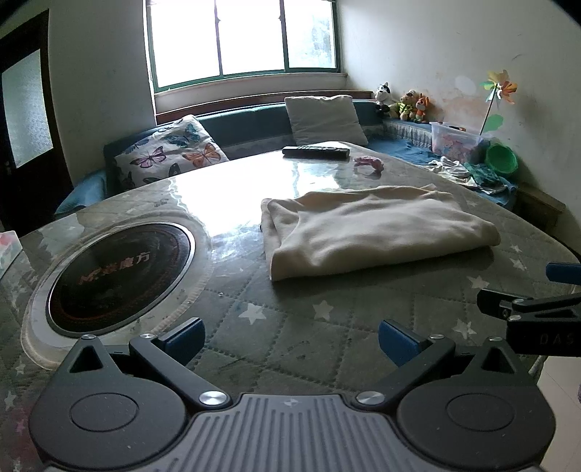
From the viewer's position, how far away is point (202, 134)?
5.087 ft

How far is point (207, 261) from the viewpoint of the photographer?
0.299m

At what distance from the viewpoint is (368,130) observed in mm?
2103

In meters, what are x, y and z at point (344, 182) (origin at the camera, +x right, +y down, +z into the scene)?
(0.093, -0.132, 0.470)

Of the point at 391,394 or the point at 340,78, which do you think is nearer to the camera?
the point at 391,394

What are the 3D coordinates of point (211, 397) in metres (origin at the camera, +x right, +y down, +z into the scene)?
(-0.021, 0.037, 0.062)

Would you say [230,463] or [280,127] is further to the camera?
[280,127]

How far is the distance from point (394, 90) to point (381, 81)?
20.6 cm

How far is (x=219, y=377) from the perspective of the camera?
180 millimetres

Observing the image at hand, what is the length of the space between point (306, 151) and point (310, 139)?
1.417m

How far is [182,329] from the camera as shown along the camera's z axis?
11.8cm

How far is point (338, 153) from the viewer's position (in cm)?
60.0

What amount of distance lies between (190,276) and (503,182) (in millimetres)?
1685

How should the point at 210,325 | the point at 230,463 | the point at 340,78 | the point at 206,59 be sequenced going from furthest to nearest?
the point at 340,78 → the point at 206,59 → the point at 210,325 → the point at 230,463

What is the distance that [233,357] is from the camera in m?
0.195

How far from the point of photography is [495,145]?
1316mm

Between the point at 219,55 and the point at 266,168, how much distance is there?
2.442 meters

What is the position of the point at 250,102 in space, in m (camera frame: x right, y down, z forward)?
(-0.376, -1.365, 2.126)

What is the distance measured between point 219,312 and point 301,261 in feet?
0.291

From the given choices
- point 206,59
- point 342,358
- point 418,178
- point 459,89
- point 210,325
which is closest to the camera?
point 342,358

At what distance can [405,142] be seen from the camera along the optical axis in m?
1.974

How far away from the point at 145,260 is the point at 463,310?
1.209ft

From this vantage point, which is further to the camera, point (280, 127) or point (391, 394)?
point (280, 127)
